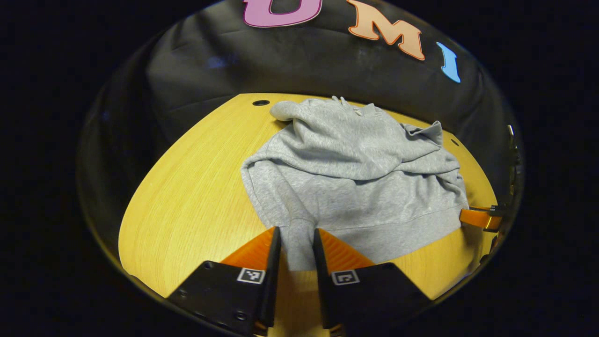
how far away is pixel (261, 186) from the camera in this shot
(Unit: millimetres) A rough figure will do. About 179 mm.
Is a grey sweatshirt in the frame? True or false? True.
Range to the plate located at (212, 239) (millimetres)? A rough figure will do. I don't see any plate in this image.
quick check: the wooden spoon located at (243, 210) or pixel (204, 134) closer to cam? I can't find the wooden spoon in this picture.
